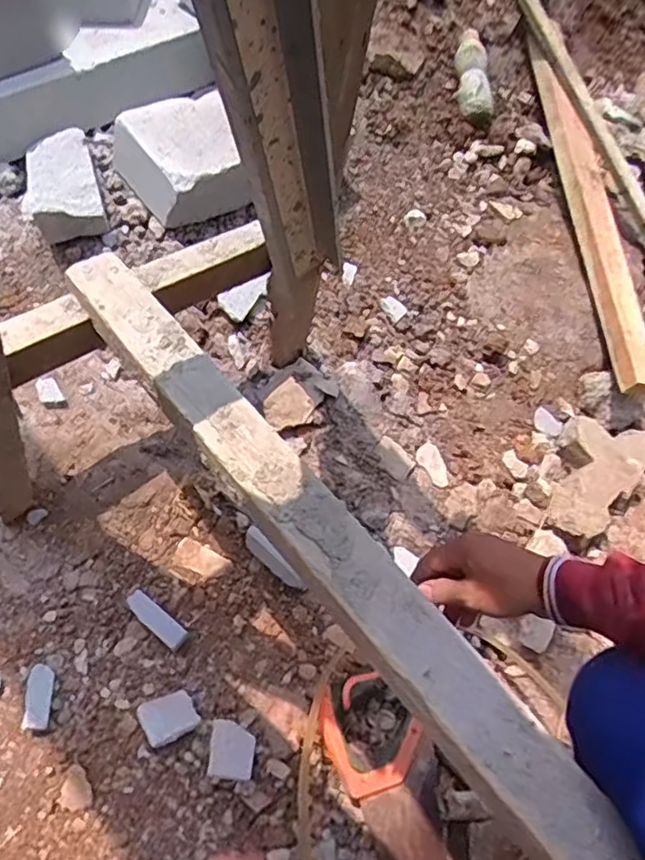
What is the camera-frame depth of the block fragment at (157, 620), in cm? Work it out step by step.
Edges: (129, 595), (183, 644)
Physical size across the line of sight ≈ 9.1 cm
Size in pixels = √((183 - 129)² + (644 - 595)²) = 73 px
Focal length ≈ 630 px
Distance from the camera = focal length · physical size / size in pixels = 630 · 9.1 / 73 = 78.5 cm
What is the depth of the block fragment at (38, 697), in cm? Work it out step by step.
Edges: (42, 664), (33, 732)
Physical size across the line of sight ≈ 7.6 cm
Size in pixels = √((42 - 33)² + (732 - 664)²) = 69 px
Distance from the camera = focal length · physical size / size in pixels = 630 · 7.6 / 69 = 69.4 cm
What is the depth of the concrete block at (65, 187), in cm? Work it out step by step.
Edges: (45, 138), (72, 240)
Physical size across the line of sight ≈ 16.8 cm
Size in pixels = √((72 - 45)² + (240 - 138)²) = 106 px
Distance from the camera = focal length · physical size / size in pixels = 630 · 16.8 / 106 = 99.8 cm
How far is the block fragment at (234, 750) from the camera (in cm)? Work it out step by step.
Edges: (230, 720), (230, 781)
Physical size across the line of sight ≈ 7.0 cm
Size in pixels = 781 - 720 = 61 px
Distance from the camera = focal length · physical size / size in pixels = 630 · 7.0 / 61 = 72.3 cm
